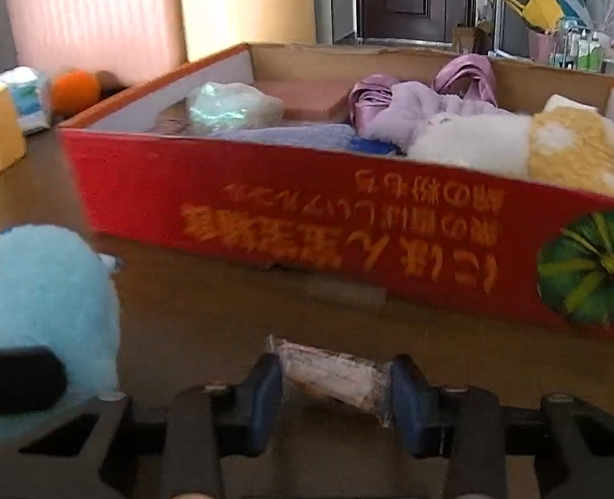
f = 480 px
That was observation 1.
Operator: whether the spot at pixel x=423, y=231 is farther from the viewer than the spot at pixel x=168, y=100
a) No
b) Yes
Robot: a)
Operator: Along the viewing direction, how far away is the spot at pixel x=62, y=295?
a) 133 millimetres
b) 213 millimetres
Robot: a)
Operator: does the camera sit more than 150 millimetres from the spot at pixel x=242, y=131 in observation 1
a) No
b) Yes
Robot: b)
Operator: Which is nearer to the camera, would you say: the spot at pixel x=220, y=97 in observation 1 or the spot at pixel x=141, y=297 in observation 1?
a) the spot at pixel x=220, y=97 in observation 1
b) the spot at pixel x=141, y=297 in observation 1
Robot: b)
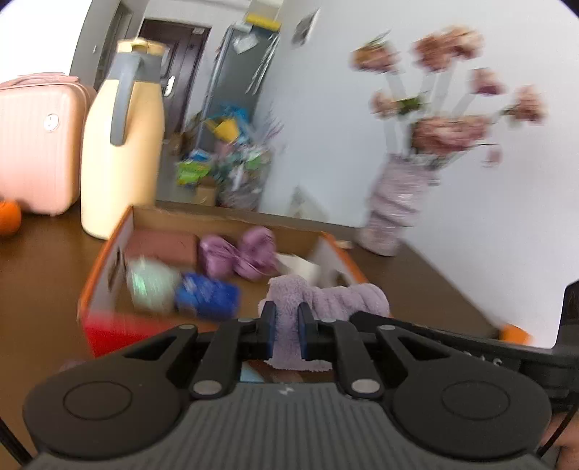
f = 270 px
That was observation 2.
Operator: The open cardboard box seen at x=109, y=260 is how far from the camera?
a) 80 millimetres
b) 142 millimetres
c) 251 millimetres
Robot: c)
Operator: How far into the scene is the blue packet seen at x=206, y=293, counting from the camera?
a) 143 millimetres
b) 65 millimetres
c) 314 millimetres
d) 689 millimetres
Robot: c)
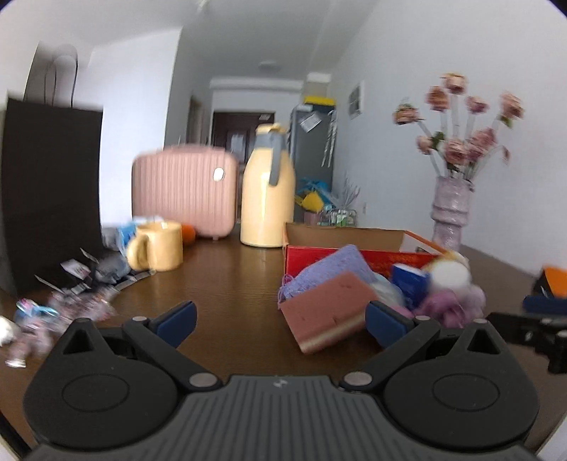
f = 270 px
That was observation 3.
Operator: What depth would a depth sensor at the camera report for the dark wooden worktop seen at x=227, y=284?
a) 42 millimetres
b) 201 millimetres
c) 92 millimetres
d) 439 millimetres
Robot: d)
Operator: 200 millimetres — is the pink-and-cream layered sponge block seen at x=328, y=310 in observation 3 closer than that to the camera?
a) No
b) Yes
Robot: a)
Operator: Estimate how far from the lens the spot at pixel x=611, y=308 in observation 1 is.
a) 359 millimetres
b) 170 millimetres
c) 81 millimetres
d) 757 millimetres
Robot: b)
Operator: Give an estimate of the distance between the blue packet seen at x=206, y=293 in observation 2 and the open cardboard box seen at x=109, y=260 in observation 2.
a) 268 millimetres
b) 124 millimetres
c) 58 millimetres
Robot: b)
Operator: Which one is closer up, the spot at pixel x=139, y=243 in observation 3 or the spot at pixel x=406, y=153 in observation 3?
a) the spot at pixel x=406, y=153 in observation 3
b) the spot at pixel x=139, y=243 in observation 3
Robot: b)
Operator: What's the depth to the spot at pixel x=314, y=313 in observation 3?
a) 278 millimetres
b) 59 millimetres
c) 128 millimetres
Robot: a)
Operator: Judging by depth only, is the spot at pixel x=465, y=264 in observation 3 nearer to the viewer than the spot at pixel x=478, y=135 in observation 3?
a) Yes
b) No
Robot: a)
